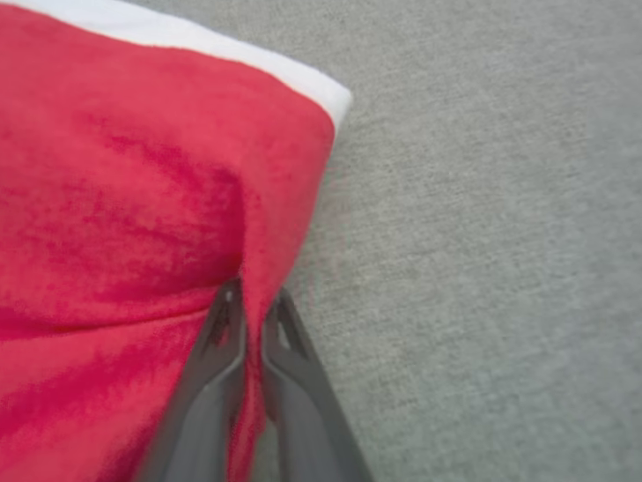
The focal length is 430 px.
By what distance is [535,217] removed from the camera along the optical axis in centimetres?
12.6

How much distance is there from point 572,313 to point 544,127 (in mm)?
63

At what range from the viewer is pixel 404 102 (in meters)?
0.152

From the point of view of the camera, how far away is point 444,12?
0.609ft

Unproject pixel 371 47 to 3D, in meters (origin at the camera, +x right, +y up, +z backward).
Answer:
(0.018, 0.072, -0.171)

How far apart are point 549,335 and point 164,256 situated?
0.288ft

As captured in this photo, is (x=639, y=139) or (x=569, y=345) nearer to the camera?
(x=569, y=345)

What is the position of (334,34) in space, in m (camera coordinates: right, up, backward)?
(0.005, 0.080, -0.176)

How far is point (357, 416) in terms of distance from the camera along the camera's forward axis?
96 millimetres

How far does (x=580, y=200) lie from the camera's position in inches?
5.12

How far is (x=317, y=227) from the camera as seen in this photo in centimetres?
12.2

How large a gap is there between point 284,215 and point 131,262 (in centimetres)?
3.4

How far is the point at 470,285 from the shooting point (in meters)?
0.114

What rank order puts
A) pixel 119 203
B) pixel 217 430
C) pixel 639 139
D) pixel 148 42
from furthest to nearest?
pixel 639 139
pixel 148 42
pixel 119 203
pixel 217 430

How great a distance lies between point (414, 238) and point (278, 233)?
1.76 inches

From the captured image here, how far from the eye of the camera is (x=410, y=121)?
5.78 inches

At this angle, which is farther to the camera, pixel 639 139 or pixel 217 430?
pixel 639 139

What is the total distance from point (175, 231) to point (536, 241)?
0.091 meters

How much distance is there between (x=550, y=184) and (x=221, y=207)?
0.308 ft

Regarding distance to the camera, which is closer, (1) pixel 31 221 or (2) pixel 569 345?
(1) pixel 31 221

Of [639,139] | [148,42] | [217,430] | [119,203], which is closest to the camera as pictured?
[217,430]

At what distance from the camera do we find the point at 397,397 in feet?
0.324

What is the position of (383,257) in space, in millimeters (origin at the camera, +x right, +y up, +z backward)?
(16, -4, -118)
